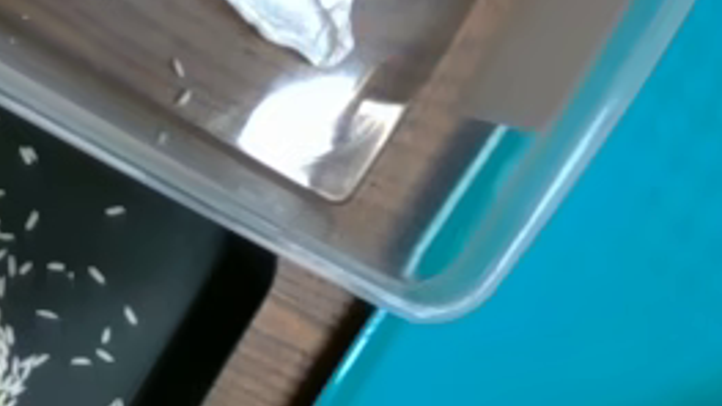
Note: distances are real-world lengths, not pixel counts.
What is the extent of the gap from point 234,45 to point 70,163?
0.07 metres

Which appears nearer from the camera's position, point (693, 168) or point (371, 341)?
point (371, 341)

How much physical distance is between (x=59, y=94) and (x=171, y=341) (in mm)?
127

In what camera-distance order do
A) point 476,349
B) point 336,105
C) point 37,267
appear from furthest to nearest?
point 476,349 > point 336,105 > point 37,267

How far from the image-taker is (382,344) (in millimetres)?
315

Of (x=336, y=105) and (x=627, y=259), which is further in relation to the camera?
(x=627, y=259)

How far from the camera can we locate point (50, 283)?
28.4cm

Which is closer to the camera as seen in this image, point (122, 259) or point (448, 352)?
point (122, 259)

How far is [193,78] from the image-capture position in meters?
0.29

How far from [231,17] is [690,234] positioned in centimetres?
18.8

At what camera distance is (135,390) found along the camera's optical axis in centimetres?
29.6

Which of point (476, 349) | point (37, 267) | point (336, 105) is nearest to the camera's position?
point (37, 267)

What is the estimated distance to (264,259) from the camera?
11.83 inches

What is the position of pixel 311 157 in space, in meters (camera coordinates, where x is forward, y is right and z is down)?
(0.304, -0.017, -0.015)

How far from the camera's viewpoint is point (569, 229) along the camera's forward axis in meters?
0.33

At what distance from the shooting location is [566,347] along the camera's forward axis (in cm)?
33.7

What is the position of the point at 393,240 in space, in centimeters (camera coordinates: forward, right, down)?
(31.3, 1.1, 1.3)

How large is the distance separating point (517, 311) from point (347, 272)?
0.14 m

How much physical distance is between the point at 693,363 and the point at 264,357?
0.17 metres

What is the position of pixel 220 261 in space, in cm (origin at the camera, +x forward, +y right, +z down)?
(29.8, -4.7, 2.0)

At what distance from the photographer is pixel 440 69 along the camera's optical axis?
1.028 ft

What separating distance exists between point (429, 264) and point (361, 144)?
0.275 ft

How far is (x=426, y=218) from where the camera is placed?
0.31 meters
